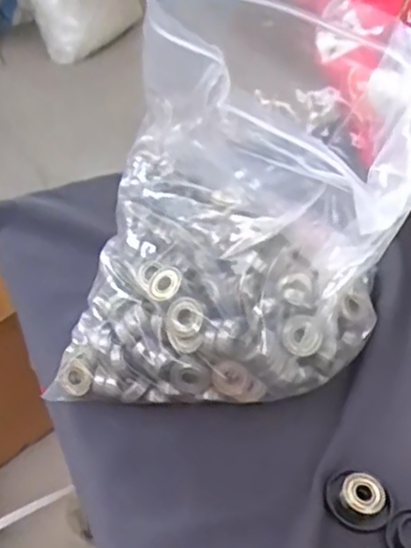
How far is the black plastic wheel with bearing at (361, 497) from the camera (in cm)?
35.8
